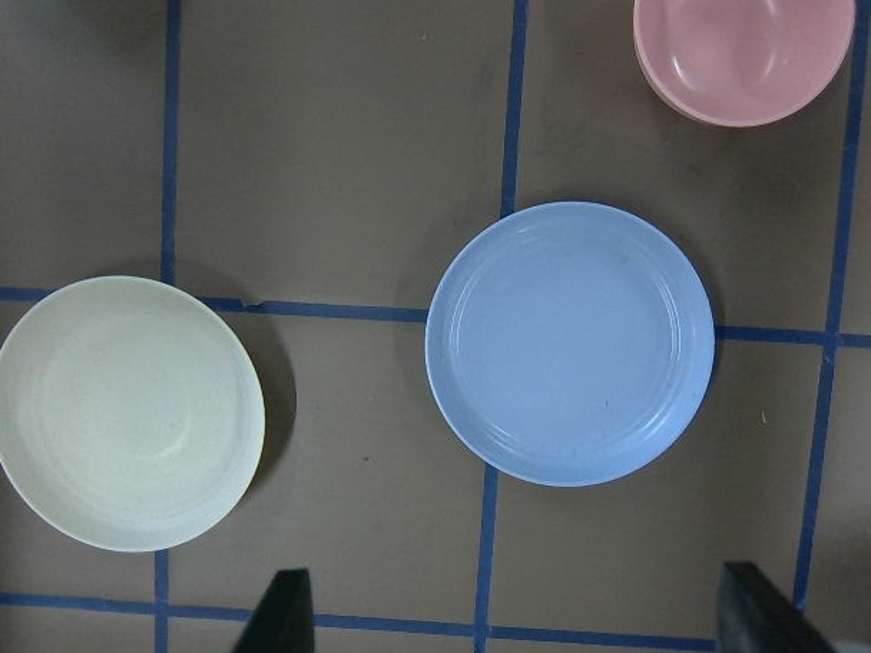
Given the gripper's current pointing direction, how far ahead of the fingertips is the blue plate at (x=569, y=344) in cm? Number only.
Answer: 32.8
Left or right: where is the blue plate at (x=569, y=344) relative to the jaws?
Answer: right
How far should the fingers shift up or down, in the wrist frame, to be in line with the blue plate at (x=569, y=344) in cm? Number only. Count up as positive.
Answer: 1.9
